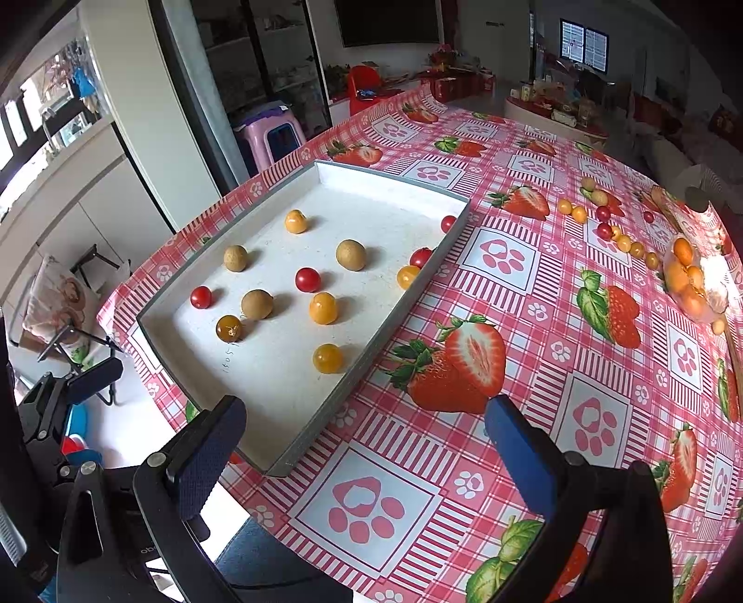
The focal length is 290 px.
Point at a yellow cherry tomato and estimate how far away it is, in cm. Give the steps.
Pixel: (329, 356)
Opposite edges: (312, 358), (342, 358)
Size in the image = 342 - 312 = 30 px
Real size ≈ 2.1 cm
Depth = focal length · real size / size in the image = 290 · 2.1 / 30 = 20.3 cm
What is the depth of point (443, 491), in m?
0.149
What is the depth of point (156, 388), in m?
0.207
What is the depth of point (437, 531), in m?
0.135
